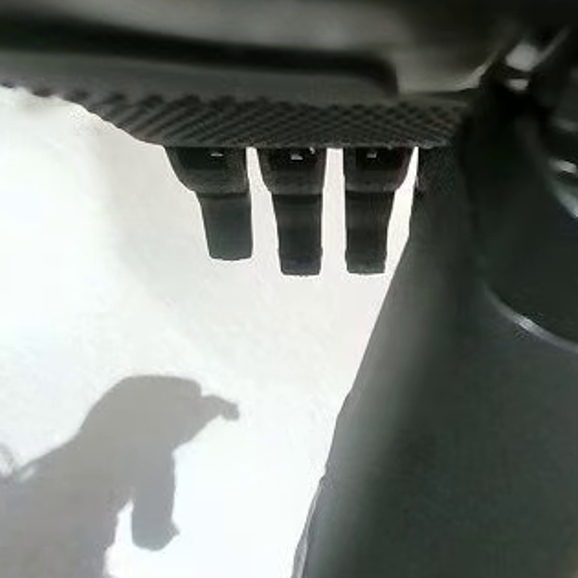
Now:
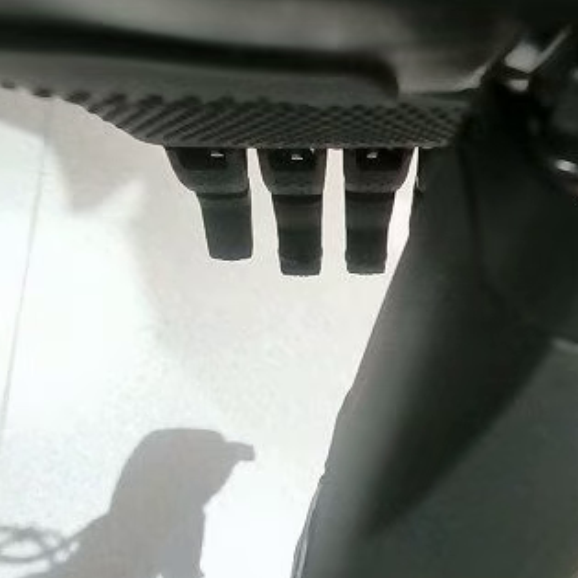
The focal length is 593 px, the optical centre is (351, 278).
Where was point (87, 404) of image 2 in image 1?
[39, 321]
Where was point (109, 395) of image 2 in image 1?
[64, 312]
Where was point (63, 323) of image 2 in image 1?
[15, 232]
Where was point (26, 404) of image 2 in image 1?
out of view
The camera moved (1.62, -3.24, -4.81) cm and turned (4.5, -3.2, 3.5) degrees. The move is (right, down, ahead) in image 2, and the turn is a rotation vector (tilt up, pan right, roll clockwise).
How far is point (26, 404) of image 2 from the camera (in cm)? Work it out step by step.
Match in image 1: out of view, so can't triangulate
Depth by eye: about 70.8 cm
